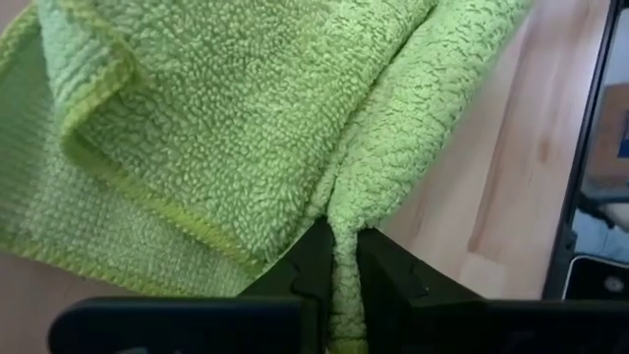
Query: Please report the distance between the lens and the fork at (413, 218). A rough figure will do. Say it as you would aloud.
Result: Not found.
Query: Locate the green towel with one point.
Result: (338, 231)
Query: How far back from the lens is the point at (39, 187)? A rough figure will do. Say it as you would aloud.
Result: Seven centimetres.
Query: From the camera, how far is the point at (369, 66)? A rough figure will do. Say it as you would aloud.
Result: Eleven centimetres.
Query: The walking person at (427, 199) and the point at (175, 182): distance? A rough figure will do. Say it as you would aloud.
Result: Not in view.
